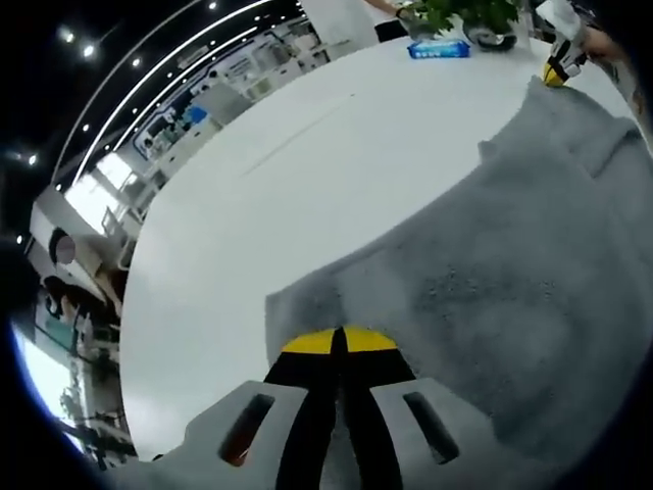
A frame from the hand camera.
The white bench at pixel (254, 204) vs the grey towel at pixel (510, 256): is the first one nearer the camera? Reply YES or NO.
NO.
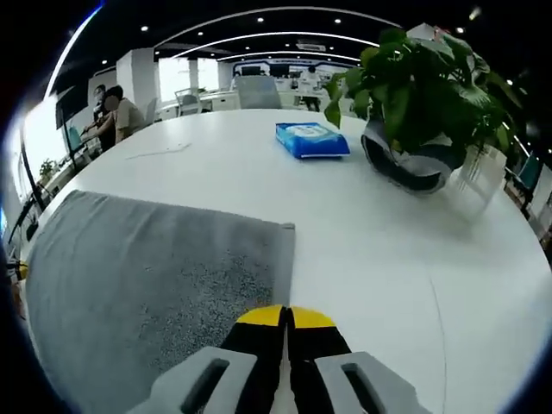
The surface at (405, 300) vs the blue packet at pixel (312, 139): is the first one nearer the camera? Reply YES or NO.
YES.
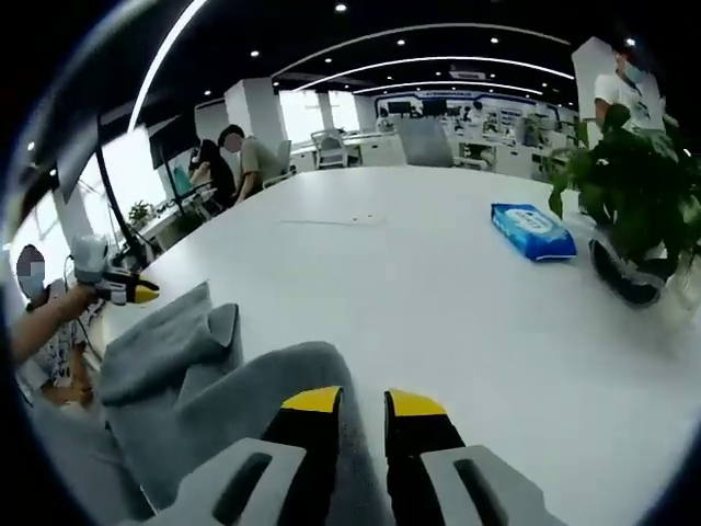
The surface at (387, 202) vs the surface at (213, 168): is the first one nearer the camera? Reply YES or NO.
YES.
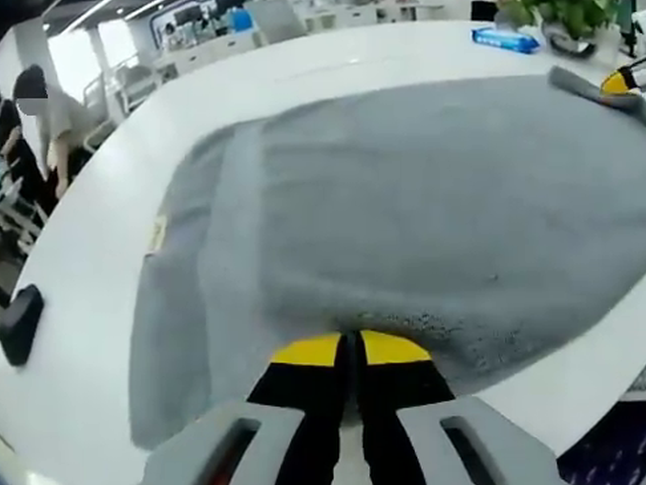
The surface at (476, 283) vs the grey towel at pixel (440, 211): is the first one nearer the camera? Reply YES or NO.
YES.
